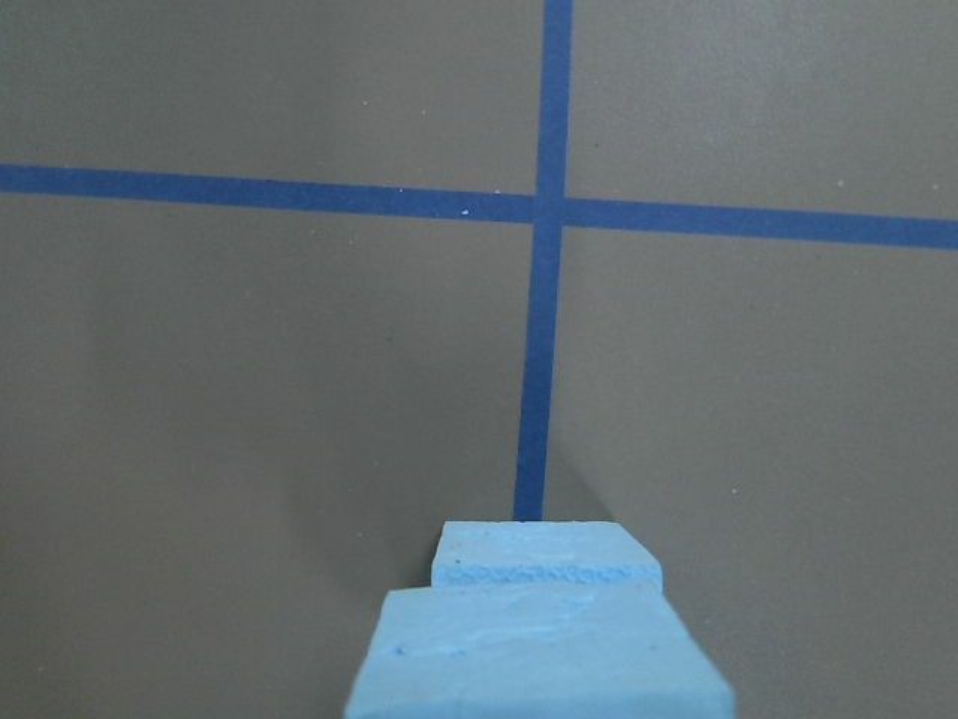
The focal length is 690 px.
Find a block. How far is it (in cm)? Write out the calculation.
Pixel: (580, 553)
Edge pixels: (436, 553), (652, 555)
Size in the image = √((652 - 436)² + (555 - 553)²) = 216 px
True size ≈ 5.8 cm
Distance from the camera = focal length · true size / size in the image = 690 · 5.8 / 216 = 18.5 cm
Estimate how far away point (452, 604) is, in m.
0.154
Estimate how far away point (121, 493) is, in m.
0.240
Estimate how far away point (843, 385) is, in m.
0.235
